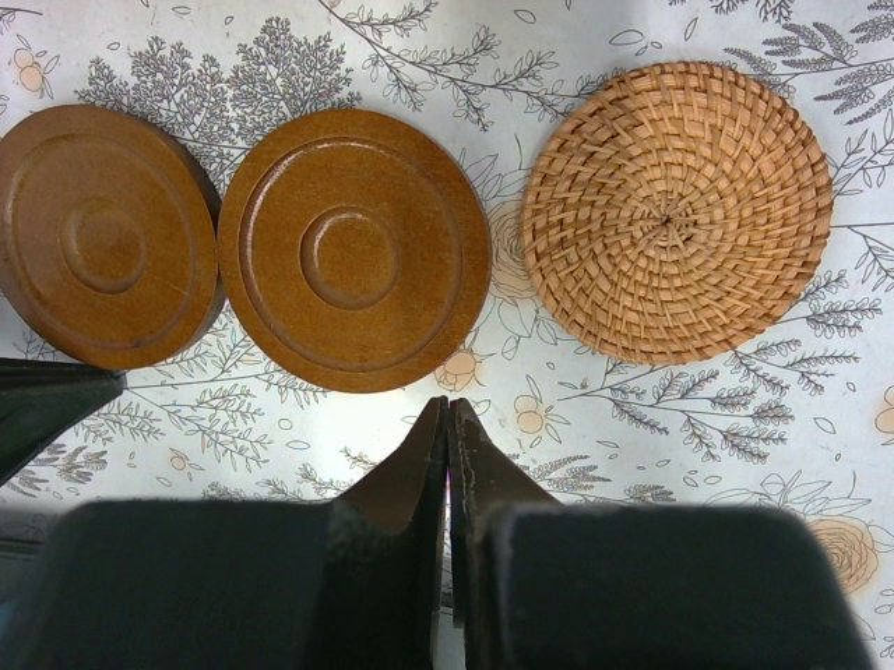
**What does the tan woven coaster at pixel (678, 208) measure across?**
The true width of the tan woven coaster at pixel (678, 208) is 4.1 inches.

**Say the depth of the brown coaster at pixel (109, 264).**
Seen from the camera, the brown coaster at pixel (109, 264) lies at a depth of 9.1 inches.

